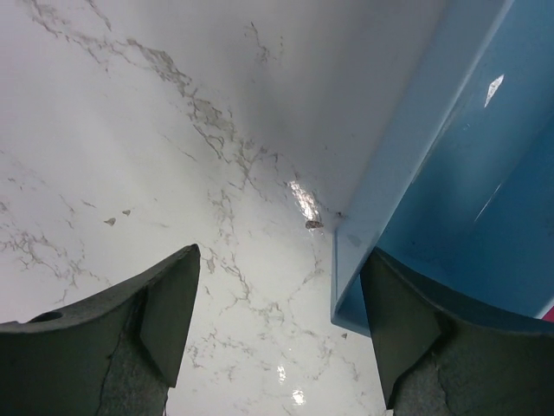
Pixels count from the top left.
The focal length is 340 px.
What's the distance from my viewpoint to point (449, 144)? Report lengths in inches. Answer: 7.0 inches
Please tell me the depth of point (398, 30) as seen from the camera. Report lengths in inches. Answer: 6.2 inches
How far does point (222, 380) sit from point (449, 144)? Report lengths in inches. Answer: 9.4 inches
